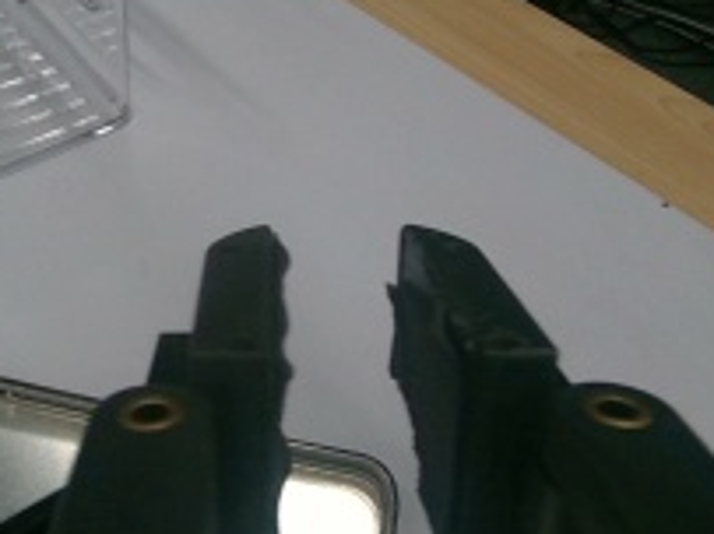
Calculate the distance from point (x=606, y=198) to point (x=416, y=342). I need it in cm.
Straight line: 18.9 cm.
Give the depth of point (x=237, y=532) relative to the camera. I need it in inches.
Estimated at 3.1 in.
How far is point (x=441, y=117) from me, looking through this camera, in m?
It's 0.280 m away.
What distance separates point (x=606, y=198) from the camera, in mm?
Approximately 266 mm.
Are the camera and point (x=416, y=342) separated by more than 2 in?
yep
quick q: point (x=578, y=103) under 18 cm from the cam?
nope
